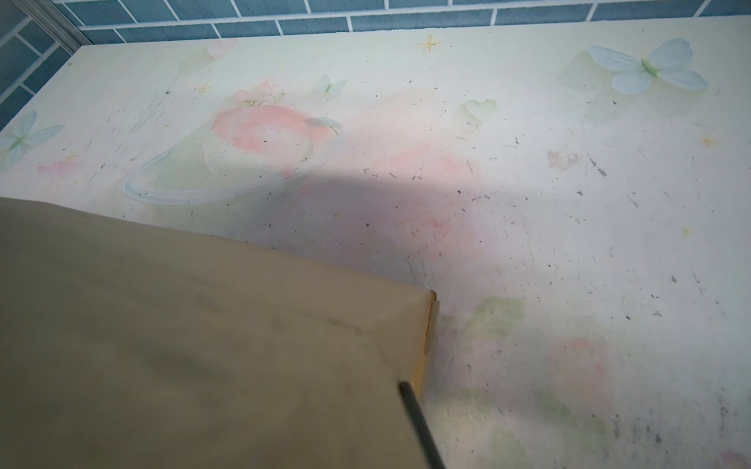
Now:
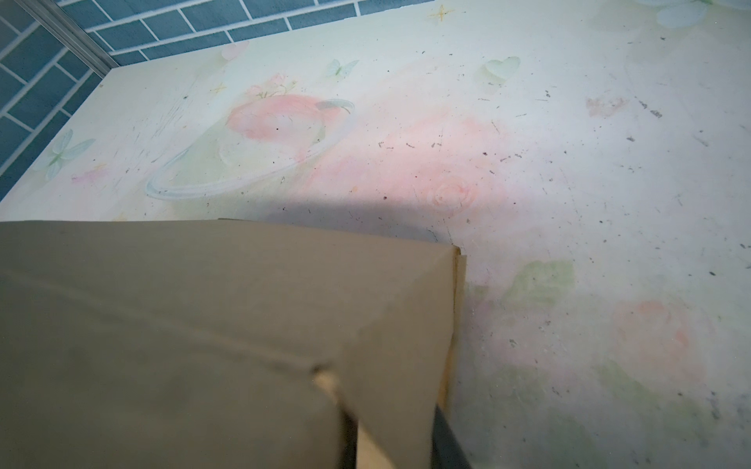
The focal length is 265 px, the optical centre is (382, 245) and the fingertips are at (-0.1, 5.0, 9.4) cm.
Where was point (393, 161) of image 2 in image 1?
[376, 189]
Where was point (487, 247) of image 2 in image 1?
[455, 281]
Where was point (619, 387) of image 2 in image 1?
[549, 408]
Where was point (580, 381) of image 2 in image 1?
[520, 403]
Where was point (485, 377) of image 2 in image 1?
[445, 397]
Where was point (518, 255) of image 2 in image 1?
[480, 289]
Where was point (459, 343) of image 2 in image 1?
[426, 367]
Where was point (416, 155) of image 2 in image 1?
[398, 186]
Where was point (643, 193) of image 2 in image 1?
[585, 243]
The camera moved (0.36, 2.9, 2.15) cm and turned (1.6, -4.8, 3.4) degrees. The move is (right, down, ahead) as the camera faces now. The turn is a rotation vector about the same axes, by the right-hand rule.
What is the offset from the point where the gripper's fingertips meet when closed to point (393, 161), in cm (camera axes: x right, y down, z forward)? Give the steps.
Match in image 1: (376, 189)
Lens distortion: small
With the camera's turn undone = (376, 189) rotated by (-1.6, 4.8, -3.4) degrees = (395, 196)
Parallax in y = 196 - 161 = 35 px
Pixels from centre = 196 - 245 = -49 px
Depth = (focal length * move down - pixels from centre * move ahead) / parallax = (265 * 2.9 - (-49) * 2.15) / 35 = (768.5 - (-105.35)) / 35 = 873.85 / 35 = 25.0 cm
Right of the camera ~ 1.1 cm
Down from the camera ~ -7.4 cm
From the fingertips = (right, down, depth) - fingertips = (1.1, -7.4, 25.0) - (-0.1, 5.0, 9.4) = (1.2, -12.4, 15.6) cm
Between the fingers? no
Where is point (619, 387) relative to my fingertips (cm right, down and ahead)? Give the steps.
Match in image 1: (549, 408)
Lens distortion: small, but non-square pixels can throw off triangulation
Estimated depth ~ 14.8 cm
Right of the camera ~ 13.3 cm
Down from the camera ~ 7.4 cm
From the fingertips = (right, down, depth) - fingertips = (13.3, 7.4, 14.8) - (-0.1, 5.0, 9.4) = (13.4, 2.4, 5.4) cm
Between the fingers? no
